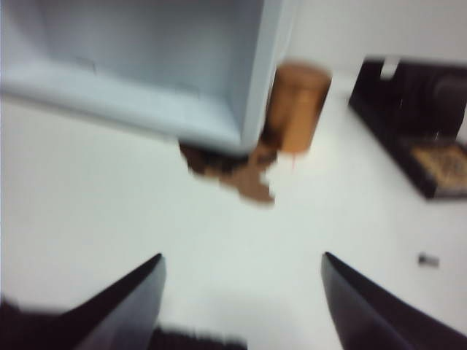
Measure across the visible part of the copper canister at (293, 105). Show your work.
Physical span ≈ 7.6 cm
Endpoints: (279, 150), (307, 64)
Span in pixels = √((307 − 279)² + (150 − 64)²) = 90 px
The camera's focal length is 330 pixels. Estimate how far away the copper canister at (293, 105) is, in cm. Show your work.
Depth = focal length × physical span / span in pixels = 330 × 7.6 / 90 = 27.9 cm
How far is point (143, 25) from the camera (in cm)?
26.4
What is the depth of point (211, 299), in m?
0.189
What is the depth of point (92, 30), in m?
0.277
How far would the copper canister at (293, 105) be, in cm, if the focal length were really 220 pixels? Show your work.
Depth = focal length × physical span / span in pixels = 220 × 7.6 / 90 = 18.6 cm
